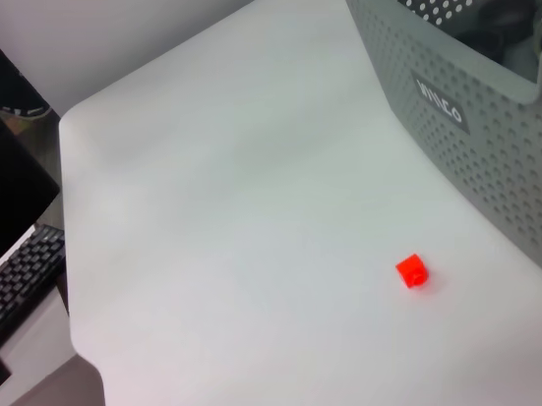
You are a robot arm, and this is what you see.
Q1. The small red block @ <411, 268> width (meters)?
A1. Approximately 0.015 meters

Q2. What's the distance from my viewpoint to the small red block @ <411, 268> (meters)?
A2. Approximately 0.367 meters

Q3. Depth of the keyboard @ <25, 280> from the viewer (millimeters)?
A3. Approximately 846 millimeters

